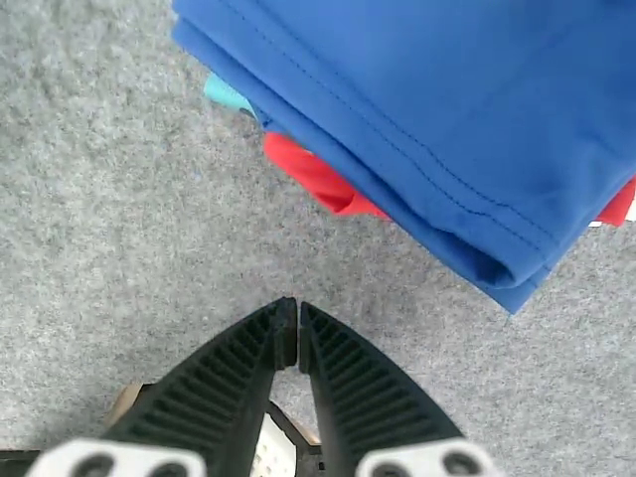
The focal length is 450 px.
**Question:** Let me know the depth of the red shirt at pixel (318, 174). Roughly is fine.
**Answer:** 18 cm or so.

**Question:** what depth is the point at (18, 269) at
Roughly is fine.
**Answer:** The camera is 24 cm from the point at (18, 269).

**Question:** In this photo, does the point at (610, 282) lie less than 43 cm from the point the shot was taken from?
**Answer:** yes

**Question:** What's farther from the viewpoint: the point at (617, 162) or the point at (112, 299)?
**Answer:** The point at (112, 299) sits farther back.

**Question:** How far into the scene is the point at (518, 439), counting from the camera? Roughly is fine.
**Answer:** Estimated at 28 cm.

